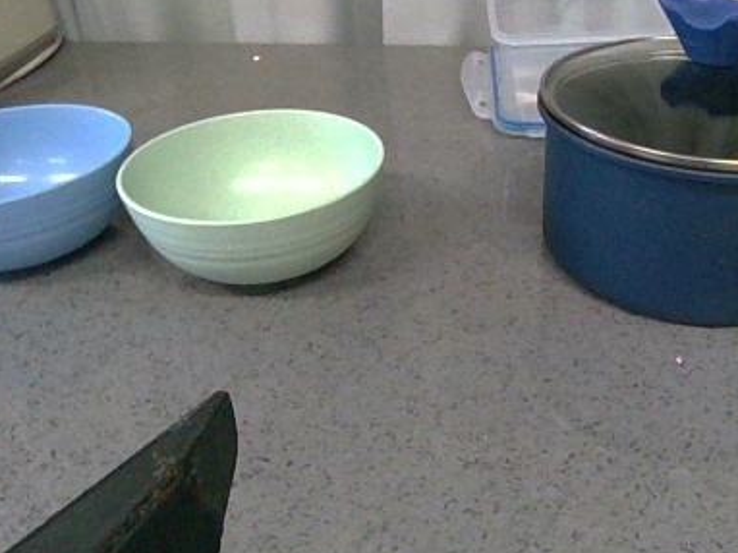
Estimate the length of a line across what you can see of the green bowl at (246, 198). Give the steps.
Physical size ≈ 12.3 cm
Edges: (120, 197), (375, 197)
Size in the image = 375 − 120 = 255 px
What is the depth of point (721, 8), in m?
0.36
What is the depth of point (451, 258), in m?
0.42
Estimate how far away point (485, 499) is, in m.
0.28
